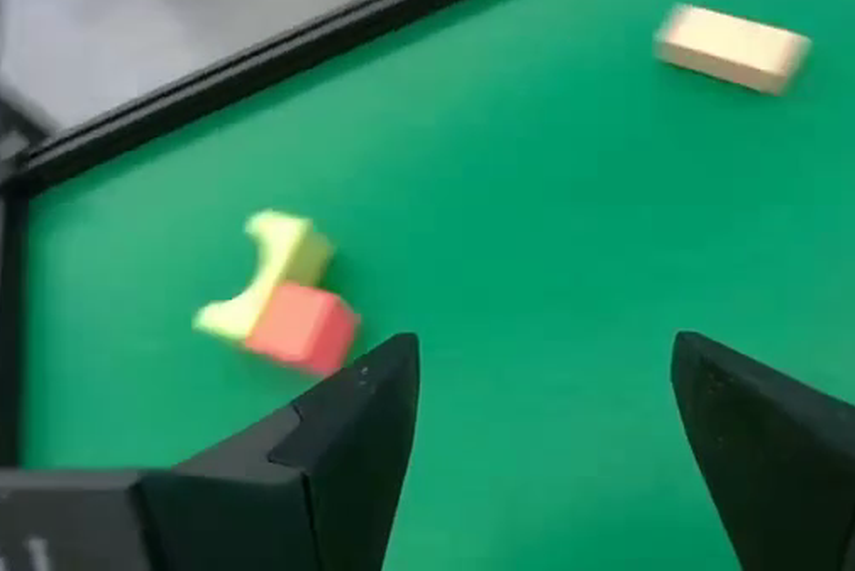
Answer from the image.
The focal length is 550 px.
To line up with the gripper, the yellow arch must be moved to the right in this image.
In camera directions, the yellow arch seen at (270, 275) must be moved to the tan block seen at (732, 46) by 22 cm to the right, 11 cm up and 2 cm forward.
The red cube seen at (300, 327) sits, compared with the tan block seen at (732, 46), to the left in the photo.
